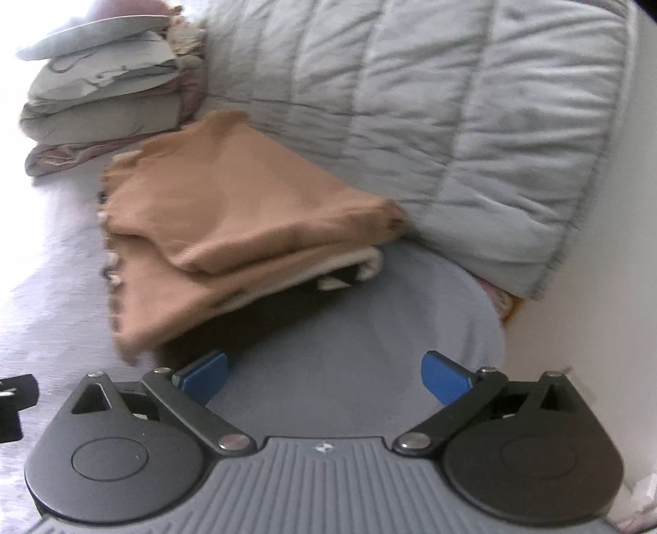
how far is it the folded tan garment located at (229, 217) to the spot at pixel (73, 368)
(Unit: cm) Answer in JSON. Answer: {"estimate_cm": 19.8}
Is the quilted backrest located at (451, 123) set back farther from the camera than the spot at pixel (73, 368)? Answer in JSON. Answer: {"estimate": true}
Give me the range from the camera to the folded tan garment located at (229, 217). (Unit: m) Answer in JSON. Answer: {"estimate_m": 0.259}
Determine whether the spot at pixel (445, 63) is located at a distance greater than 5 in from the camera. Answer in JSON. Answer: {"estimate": true}
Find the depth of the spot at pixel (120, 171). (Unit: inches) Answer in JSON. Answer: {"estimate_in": 12.9}
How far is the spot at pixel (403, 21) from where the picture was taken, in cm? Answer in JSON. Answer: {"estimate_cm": 23.0}
